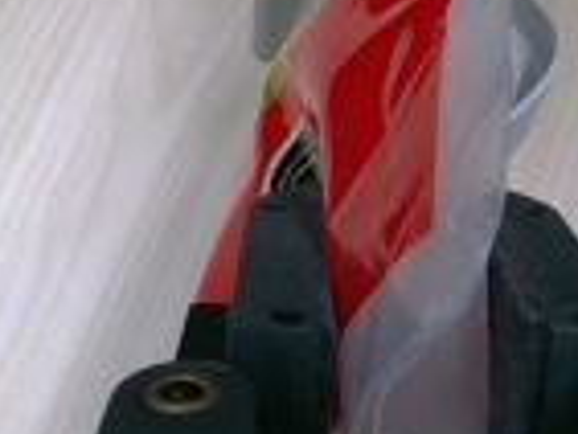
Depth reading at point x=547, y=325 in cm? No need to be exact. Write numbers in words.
Eight centimetres.
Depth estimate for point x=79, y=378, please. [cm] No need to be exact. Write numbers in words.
Thirty-four centimetres.
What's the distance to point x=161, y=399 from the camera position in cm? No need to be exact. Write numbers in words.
Eight centimetres.
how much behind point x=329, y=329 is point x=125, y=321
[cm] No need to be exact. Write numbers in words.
Twenty-five centimetres.
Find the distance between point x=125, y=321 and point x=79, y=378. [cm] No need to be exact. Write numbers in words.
Three centimetres.
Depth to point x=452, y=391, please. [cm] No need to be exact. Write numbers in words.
Nine centimetres.
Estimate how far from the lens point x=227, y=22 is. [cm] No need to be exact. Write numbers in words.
Forty centimetres.
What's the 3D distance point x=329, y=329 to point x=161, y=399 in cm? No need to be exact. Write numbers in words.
Two centimetres.
